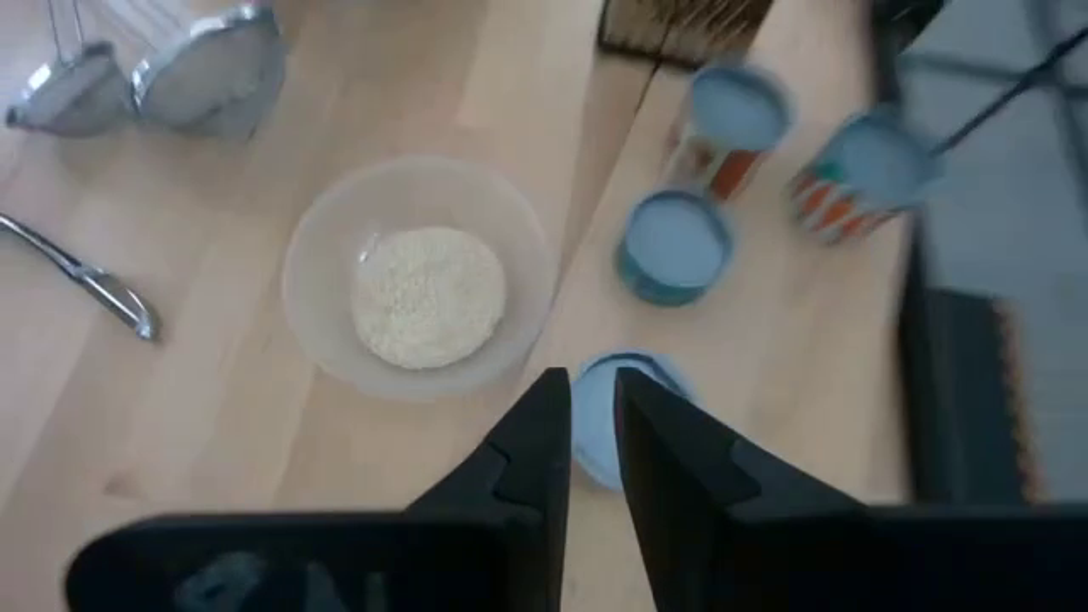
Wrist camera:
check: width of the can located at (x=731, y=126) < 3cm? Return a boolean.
false

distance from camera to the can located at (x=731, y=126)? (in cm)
Roughly 31.2cm.

